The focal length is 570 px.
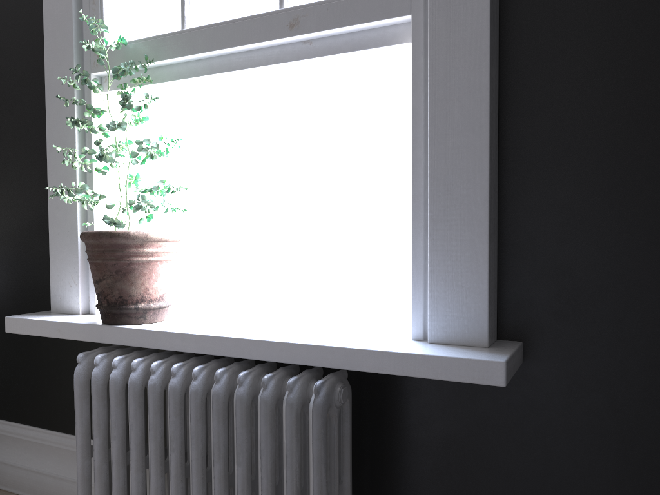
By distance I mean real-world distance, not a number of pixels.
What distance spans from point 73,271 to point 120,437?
2.54 feet

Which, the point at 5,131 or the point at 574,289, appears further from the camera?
the point at 5,131

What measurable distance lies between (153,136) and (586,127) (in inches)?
77.5

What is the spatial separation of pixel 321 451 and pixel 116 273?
3.22ft

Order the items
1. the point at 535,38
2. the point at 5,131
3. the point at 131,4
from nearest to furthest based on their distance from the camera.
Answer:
the point at 535,38
the point at 131,4
the point at 5,131

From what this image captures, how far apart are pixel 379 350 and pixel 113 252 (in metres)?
1.03

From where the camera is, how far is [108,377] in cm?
203

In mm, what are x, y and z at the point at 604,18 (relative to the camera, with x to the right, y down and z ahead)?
(766, -671, 1593)

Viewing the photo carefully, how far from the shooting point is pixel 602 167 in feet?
5.28

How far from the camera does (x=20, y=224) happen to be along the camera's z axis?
2726 mm

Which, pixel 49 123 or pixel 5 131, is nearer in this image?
pixel 49 123

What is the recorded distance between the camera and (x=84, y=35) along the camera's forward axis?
2.34m

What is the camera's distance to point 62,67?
2.36 metres

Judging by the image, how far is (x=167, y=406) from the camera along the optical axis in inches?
77.3

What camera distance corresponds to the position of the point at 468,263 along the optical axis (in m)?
1.65

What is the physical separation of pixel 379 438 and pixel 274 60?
136 centimetres

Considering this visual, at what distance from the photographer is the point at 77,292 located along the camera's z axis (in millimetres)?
2371

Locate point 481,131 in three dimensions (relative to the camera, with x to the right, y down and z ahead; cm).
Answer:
(43, -36, 162)

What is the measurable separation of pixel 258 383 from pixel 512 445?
0.80 metres

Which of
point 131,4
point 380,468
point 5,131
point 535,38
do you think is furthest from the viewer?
point 5,131

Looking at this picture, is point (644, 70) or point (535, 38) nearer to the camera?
point (644, 70)

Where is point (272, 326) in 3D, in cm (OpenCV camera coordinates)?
(-20, 24, 205)

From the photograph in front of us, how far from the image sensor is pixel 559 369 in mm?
1683
